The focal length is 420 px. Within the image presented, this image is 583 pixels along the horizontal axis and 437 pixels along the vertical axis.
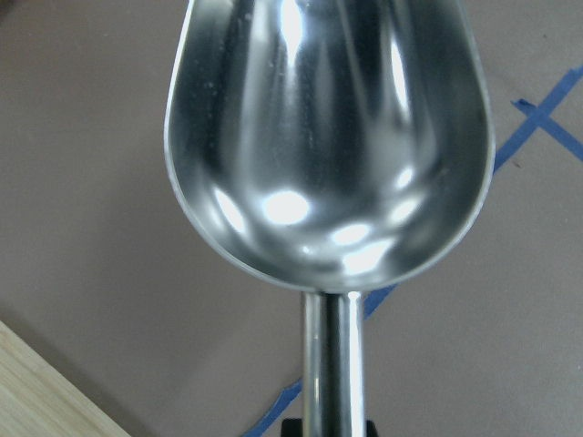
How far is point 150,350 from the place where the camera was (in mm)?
278

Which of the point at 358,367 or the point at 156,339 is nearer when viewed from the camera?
the point at 358,367

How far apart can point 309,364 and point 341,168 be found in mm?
63

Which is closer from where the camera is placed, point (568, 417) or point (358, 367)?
point (358, 367)

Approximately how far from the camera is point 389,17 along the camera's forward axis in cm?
14.7

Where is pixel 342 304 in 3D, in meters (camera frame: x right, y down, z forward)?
(0.013, 0.022, 0.107)

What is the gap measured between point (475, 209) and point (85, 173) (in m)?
0.262

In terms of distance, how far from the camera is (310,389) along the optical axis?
0.339 ft

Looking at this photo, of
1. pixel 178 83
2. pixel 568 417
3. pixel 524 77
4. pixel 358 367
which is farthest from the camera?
pixel 524 77

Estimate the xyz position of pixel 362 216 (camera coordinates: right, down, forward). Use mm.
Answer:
(22, 0, 133)

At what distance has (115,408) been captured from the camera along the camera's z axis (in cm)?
27.3

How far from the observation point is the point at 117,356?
0.278 meters

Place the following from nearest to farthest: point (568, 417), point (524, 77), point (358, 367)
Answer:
point (358, 367) → point (568, 417) → point (524, 77)

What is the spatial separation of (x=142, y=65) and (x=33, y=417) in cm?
24.4

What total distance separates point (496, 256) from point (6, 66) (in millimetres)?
374

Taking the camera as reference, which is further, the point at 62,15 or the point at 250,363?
the point at 62,15

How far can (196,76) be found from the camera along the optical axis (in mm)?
135

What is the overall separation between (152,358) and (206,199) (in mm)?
189

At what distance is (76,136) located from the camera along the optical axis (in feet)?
0.983

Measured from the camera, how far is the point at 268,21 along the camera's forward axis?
0.141 metres

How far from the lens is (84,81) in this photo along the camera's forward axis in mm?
305

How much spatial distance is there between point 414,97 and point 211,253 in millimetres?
186

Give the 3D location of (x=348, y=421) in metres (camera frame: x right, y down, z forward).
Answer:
(0.014, 0.050, 0.102)
